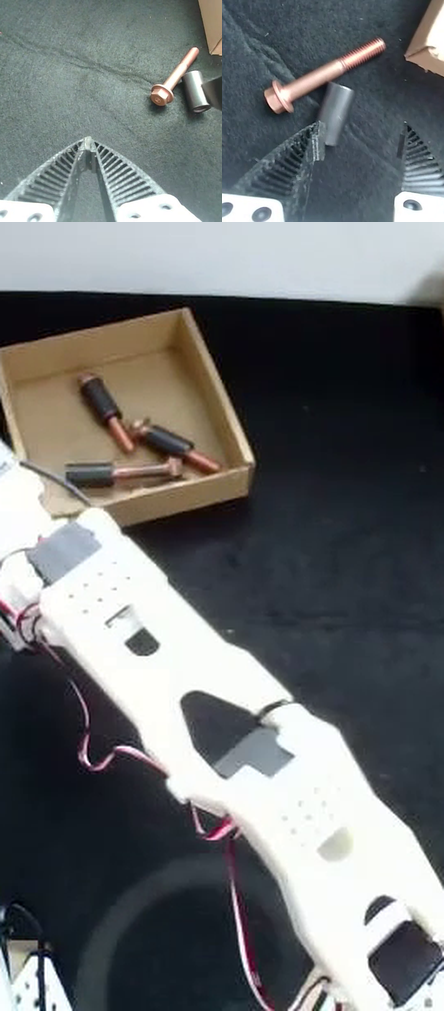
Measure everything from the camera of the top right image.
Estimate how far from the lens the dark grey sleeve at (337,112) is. Roughly 13.0cm from the viewpoint.
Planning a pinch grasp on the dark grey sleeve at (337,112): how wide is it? I'd say 1.5cm.
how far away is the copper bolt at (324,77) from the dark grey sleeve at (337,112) Straight line: 2.2cm.
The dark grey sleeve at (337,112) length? It's about 3.1cm long.
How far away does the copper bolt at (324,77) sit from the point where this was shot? About 13.6cm.
